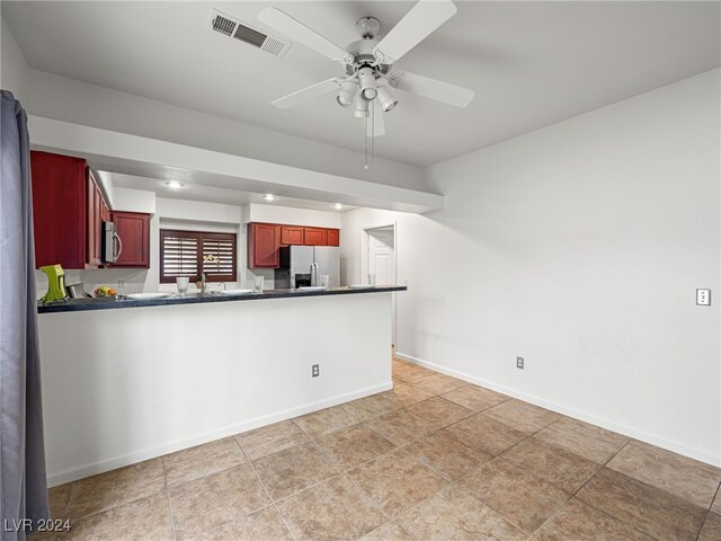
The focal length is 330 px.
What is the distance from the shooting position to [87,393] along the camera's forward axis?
2.18 metres

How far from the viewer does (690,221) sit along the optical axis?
242 cm

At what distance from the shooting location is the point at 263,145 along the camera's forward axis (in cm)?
320

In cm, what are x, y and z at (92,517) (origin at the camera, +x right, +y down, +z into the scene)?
(-145, 134, 180)

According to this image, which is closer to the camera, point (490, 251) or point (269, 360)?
point (269, 360)

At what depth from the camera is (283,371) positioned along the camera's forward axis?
2.96 m

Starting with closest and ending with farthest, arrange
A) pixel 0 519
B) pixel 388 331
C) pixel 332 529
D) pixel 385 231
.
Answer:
pixel 0 519 → pixel 332 529 → pixel 388 331 → pixel 385 231

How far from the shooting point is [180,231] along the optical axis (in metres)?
5.66

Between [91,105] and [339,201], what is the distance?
2194 millimetres

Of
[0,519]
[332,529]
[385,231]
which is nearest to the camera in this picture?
[0,519]

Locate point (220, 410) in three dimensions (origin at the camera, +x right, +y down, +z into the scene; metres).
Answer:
(-1.12, 1.12, 2.65)

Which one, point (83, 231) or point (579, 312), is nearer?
point (83, 231)

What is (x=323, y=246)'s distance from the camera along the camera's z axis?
6203 millimetres

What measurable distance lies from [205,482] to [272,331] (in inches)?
45.4

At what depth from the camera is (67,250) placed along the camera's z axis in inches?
85.7

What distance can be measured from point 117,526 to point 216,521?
50 cm

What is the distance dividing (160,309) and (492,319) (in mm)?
3211

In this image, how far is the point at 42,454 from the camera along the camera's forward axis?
1633 millimetres

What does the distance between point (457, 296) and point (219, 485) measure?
10.0ft

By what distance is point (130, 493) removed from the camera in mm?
2004

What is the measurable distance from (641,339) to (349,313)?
97.0 inches

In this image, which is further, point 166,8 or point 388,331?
point 388,331

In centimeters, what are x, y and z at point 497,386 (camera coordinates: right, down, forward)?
(151, 127, 366)
